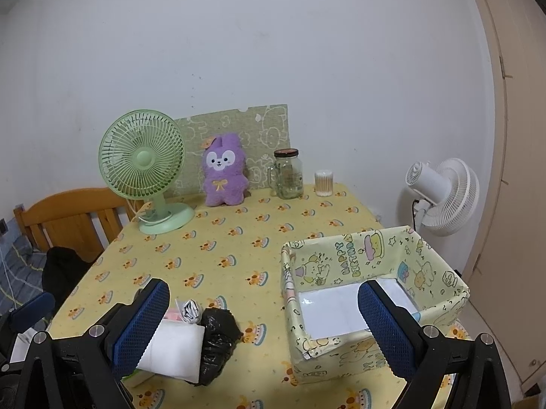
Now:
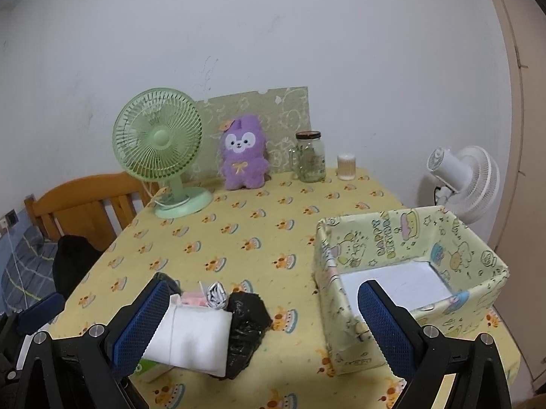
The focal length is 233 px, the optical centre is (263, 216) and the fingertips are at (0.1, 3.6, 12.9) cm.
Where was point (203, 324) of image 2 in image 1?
[179, 336]
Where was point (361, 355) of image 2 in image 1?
[315, 367]
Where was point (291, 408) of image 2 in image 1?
out of view
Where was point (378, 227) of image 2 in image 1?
[341, 249]
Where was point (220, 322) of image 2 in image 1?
[194, 335]
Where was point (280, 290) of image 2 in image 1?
[252, 306]
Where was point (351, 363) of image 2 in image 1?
[309, 374]
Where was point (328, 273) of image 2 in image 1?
[286, 294]
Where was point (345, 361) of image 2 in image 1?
[302, 372]
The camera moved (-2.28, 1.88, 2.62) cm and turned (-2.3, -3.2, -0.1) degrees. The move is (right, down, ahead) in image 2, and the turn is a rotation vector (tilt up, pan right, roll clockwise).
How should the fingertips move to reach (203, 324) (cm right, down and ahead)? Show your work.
Same point in image 1: (179, 336)
Lens distortion: too large to triangulate
Estimated depth ≈ 20.6 cm
Right of the camera ≈ -5.9 cm
Down from the camera ≈ 10.7 cm
From the fingertips = (right, down, depth) - fingertips = (-5.9, 10.7, 20.6) - (0.1, 3.6, 12.9) = (-6.0, 7.1, 7.7) cm
Between the fingers? no
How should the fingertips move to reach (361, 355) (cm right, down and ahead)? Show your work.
Same point in image 1: (315, 367)
Lens distortion: too large to triangulate
Estimated depth ≈ 15.4 cm
Right of the camera ≈ 8.1 cm
Down from the camera ≈ 11.5 cm
From the fingertips = (right, down, depth) - fingertips = (8.1, 11.5, 15.4) - (0.1, 3.6, 12.9) = (8.0, 7.9, 2.5) cm
Between the fingers? no
